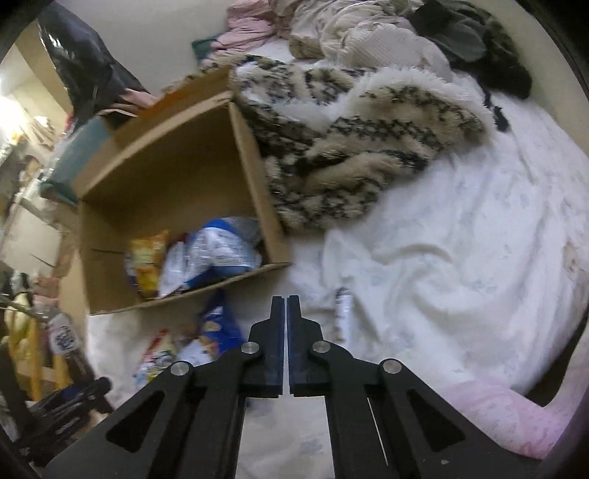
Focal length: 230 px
Pixel (226, 130) sits 249mm from the camera.
For pixel (363, 180) versus pixel (163, 234), the deeper object is pixel (163, 234).
From pixel (144, 356) to pixel (363, 180) it is 332mm.
